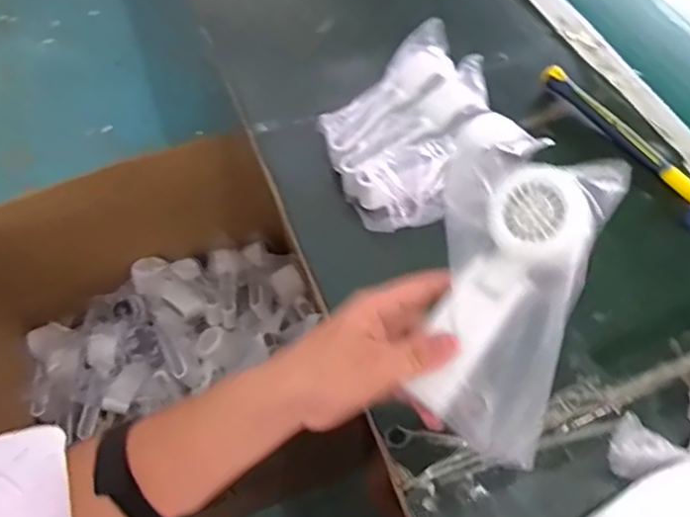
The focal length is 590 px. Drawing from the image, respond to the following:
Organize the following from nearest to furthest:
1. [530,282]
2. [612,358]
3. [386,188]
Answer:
1. [530,282]
2. [612,358]
3. [386,188]

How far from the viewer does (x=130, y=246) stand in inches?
38.82

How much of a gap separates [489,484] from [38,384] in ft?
2.453

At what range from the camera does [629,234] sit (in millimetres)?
565

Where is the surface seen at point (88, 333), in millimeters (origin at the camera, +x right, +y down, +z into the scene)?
(-423, 125, 976)

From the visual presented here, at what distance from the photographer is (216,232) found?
1027 mm

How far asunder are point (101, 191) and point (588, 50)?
27.24 inches

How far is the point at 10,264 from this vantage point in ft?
2.990

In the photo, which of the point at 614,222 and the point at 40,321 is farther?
the point at 40,321

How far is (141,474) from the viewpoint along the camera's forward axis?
0.398 meters

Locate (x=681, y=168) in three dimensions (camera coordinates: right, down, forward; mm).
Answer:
(344, -92, 594)

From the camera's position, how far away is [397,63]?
622 millimetres

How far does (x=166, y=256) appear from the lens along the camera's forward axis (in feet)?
3.375

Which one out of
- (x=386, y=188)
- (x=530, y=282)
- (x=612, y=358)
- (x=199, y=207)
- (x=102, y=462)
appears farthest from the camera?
(x=199, y=207)

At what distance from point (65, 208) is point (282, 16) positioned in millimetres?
421

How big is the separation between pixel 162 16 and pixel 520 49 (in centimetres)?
149.0

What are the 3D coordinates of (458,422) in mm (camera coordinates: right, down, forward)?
(71, 102, 360)

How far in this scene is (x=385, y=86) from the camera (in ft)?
2.042

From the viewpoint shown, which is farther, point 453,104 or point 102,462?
point 453,104

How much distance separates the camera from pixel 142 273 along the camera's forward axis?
0.968 meters

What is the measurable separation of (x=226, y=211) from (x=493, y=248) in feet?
2.271
